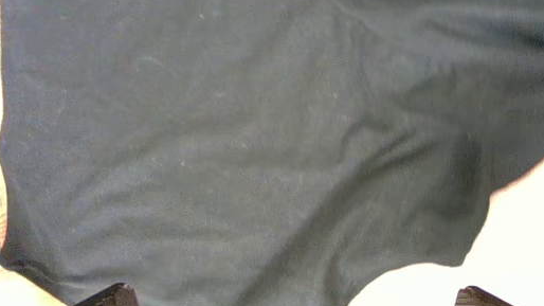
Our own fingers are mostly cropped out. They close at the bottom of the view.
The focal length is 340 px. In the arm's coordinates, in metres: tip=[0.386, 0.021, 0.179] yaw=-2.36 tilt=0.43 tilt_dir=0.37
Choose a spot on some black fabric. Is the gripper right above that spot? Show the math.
Black fabric: at (268, 137)
Where the gripper would land: (390, 165)
Offset right in the picture ~ -0.105 m
Offset up in the picture ~ 0.015 m
Picture right, in the arm's axes = (cos(yaw), sin(yaw)) = (cos(-2.36), sin(-2.36)) = (-0.710, -0.704)
Picture up, in the arm's axes = (-sin(yaw), cos(yaw)) = (0.704, -0.710)
Move = offset right * picture right + offset up * picture up = -0.105 * (-0.710, -0.704) + 0.015 * (0.704, -0.710) = (0.085, 0.063) m
New position = tip + move = (0.386, 0.021) + (0.085, 0.063) = (0.471, 0.084) m
Length of the move = sqrt(0.085**2 + 0.063**2) = 0.106 m
Lined up (within 0.02 m)? 0.106 >= 0.02, so no
